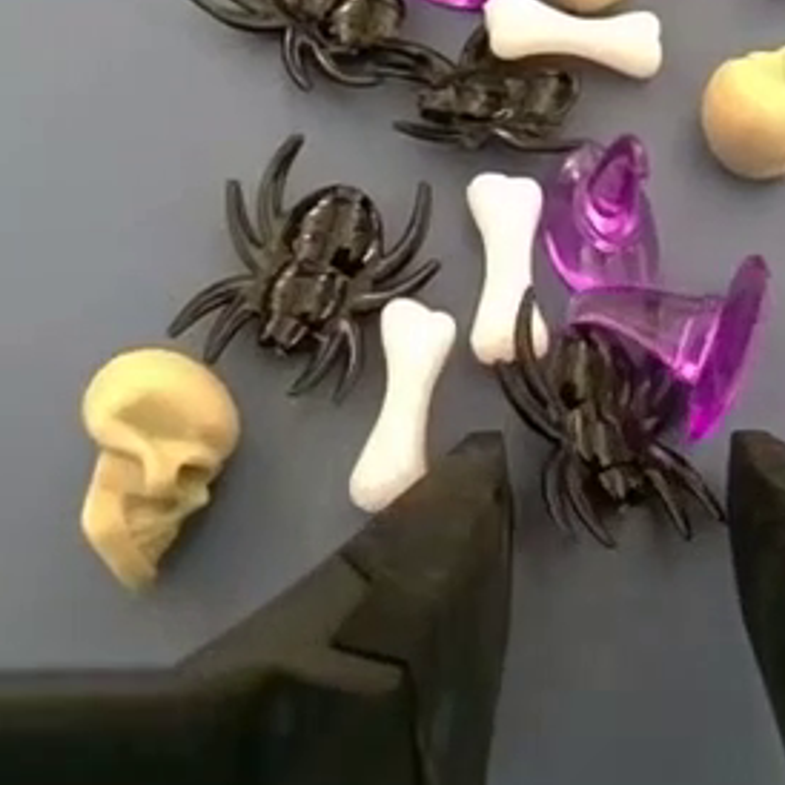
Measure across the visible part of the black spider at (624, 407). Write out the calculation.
Physical size ≈ 1.7 cm
Opposite edges: (548, 437), (679, 387)
Apparent size = √((679 - 548)² + (437 - 387)²) = 140 px
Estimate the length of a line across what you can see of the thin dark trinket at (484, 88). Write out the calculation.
Physical size ≈ 2.1 cm
Opposite edges: (422, 88), (580, 88)
Apparent size = 580 - 422 = 158 px
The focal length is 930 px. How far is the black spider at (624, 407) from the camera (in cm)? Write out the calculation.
Depth = focal length × physical size / apparent size = 930 × 1.7 / 140 = 11.3 cm
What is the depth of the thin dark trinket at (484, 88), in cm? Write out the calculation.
Depth = focal length × physical size / apparent size = 930 × 2.1 / 158 = 12.4 cm
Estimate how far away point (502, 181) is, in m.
0.12
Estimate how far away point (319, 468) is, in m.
0.11
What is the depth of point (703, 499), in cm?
11.0
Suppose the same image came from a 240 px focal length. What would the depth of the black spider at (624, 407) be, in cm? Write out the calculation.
Depth = focal length × physical size / apparent size = 240 × 1.7 / 140 = 2.9 cm
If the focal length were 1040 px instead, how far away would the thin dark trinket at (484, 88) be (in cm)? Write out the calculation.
Depth = focal length × physical size / apparent size = 1040 × 2.1 / 158 = 13.8 cm
